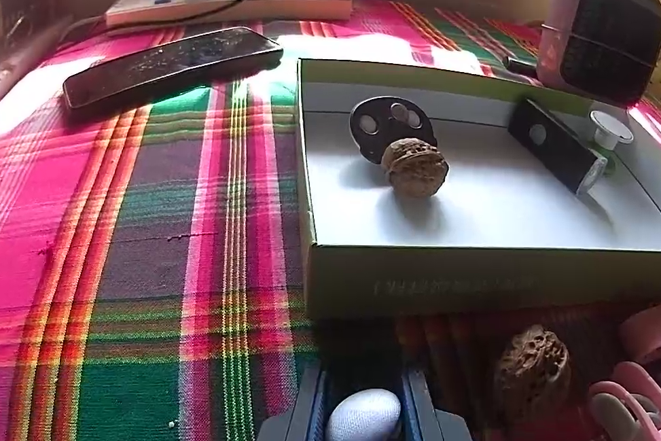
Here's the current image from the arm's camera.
Would a robot be mistaken if it reported that the phone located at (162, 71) appears left of the walnut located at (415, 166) in the camera image?
A. no
B. yes
A
Rotate the picture 270 degrees clockwise. Does the walnut end up above or below the phone?
A. below
B. above
B
